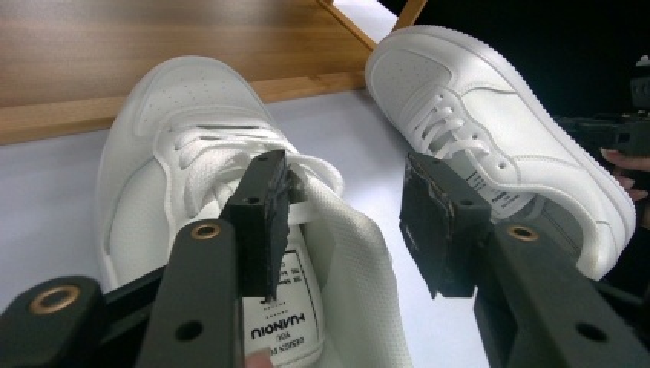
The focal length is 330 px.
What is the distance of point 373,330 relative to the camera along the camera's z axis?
0.367 feet

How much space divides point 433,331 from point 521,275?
17.5cm

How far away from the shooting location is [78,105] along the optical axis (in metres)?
0.213

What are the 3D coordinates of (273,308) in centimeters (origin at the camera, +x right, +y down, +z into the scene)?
(-2.0, 4.9, 13.2)

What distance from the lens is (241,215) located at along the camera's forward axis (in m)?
0.079

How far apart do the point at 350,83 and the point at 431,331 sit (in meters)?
0.263

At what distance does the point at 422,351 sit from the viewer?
0.665 feet

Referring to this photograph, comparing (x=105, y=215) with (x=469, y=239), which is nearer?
(x=469, y=239)

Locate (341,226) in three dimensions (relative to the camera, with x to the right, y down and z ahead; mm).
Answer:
(5, 14, 111)

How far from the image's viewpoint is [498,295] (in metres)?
0.071

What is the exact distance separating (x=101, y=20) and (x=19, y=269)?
0.736 ft

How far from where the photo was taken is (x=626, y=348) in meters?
0.047

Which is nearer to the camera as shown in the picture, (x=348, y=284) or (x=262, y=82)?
(x=348, y=284)

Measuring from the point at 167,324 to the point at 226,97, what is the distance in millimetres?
155

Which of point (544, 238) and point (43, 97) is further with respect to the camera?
point (43, 97)

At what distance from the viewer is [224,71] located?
0.685ft

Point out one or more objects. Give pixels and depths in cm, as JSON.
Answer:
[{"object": "printed insole label", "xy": [279, 325], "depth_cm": 13.0}]

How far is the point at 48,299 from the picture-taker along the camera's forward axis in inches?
2.22
